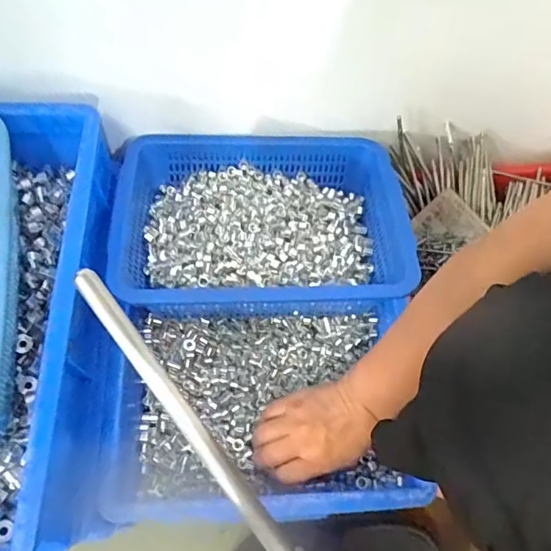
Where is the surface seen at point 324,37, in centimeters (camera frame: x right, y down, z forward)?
(5.1, -24.7, 52.0)

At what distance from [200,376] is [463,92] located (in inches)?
18.61

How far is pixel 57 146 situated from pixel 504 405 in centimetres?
49.5

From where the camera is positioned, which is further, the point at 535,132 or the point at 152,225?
the point at 535,132

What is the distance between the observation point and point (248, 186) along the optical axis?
24.23 inches

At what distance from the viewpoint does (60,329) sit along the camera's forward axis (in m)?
0.393

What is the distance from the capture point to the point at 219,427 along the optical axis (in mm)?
554

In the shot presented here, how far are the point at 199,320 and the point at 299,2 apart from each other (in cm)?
34.4

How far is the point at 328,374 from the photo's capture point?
0.574 m

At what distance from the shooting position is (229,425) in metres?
0.553

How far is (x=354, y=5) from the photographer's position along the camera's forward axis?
47.7cm

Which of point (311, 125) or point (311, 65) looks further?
point (311, 125)

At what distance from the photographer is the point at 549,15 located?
506mm

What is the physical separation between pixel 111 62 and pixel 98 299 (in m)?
0.474

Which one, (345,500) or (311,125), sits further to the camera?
(311,125)

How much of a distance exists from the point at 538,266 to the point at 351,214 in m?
0.303

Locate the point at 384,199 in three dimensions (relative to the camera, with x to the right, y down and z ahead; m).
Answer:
(0.127, -0.088, 0.584)

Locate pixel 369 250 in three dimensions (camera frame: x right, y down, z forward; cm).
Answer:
(11.0, -2.9, 58.8)

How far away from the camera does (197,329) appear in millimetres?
581

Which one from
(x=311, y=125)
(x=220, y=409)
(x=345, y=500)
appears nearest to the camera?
(x=345, y=500)

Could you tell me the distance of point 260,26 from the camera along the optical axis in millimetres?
515

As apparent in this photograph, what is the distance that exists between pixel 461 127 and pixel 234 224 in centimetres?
33.7

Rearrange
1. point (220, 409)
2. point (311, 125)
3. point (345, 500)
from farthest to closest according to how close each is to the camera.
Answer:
point (311, 125) → point (220, 409) → point (345, 500)
